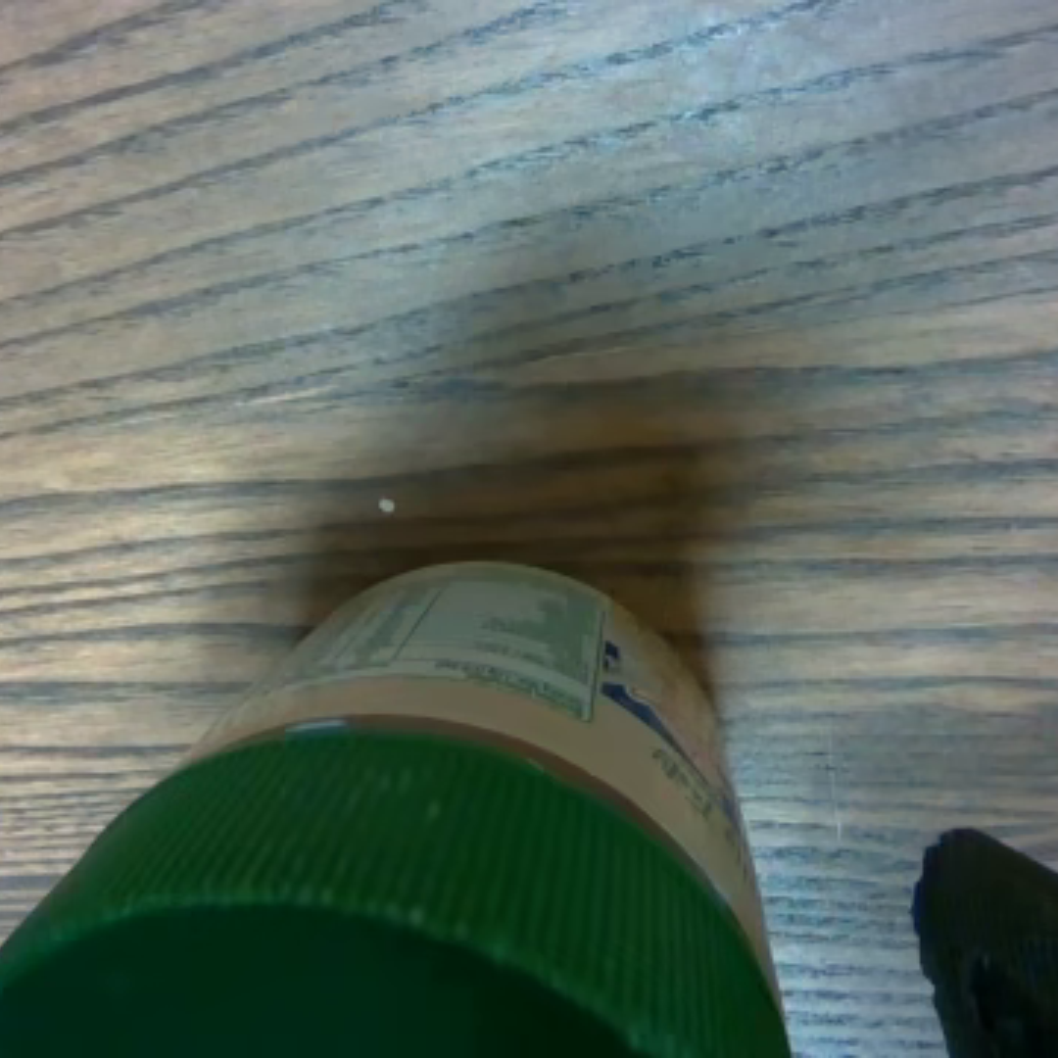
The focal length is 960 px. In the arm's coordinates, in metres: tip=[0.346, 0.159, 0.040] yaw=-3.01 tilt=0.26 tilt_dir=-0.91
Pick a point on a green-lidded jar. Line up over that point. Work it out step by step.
Green-lidded jar: at (430, 868)
Going straight down, the gripper lands at: (508, 696)
Error right in the picture ≈ 0.003 m
Error up in the picture ≈ 0.020 m, ignoring height (the point only appears below the landing spot because of the viewpoint)
Picture right, in the arm's axes = (cos(yaw), sin(yaw)) = (cos(-3.01), sin(-3.01)) = (-0.991, -0.131)
Picture up, in the arm's axes = (-sin(yaw), cos(yaw)) = (0.131, -0.991)
Move = error right · picture right + error up · picture up = 0.003 · (-0.991, -0.131) + 0.020 · (0.131, -0.991) = (0.000, -0.020) m
New position = tip + move = (0.346, 0.159) + (0.000, -0.020) = (0.346, 0.139) m
Length of the move = √(0.000² + (-0.020)²) = 0.02000 m
Lined up already (within 0.02 m)? 0.02000 ≥ 0.02, so no
